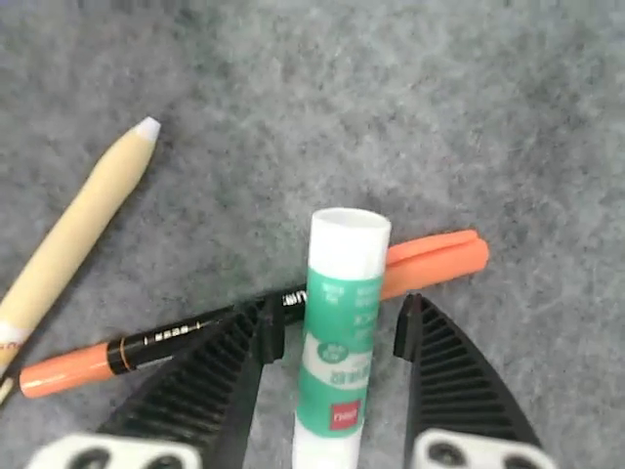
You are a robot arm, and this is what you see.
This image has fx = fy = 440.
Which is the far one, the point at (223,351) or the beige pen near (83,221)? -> The beige pen near (83,221).
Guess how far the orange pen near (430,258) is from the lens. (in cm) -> Around 14.0 cm.
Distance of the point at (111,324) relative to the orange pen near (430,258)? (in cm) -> Around 10.2 cm.
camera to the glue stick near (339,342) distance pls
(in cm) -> Around 12.2 cm.
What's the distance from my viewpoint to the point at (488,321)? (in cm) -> Around 15.4 cm.
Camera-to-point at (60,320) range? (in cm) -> Around 13.7 cm.
